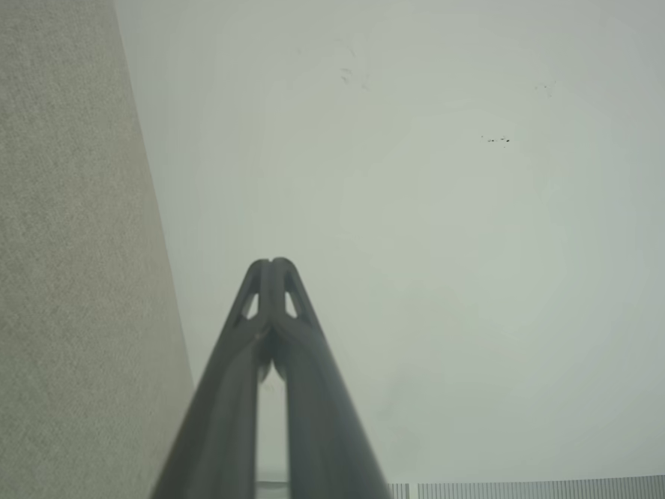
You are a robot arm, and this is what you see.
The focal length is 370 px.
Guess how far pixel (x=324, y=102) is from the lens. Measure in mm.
551 millimeters

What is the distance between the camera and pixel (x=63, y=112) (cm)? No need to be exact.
21 centimeters

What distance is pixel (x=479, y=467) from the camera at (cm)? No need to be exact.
106 centimeters

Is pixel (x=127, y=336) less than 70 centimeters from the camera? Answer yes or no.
yes

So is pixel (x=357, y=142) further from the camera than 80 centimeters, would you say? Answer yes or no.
no

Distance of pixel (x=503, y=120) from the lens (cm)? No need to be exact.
59 centimeters

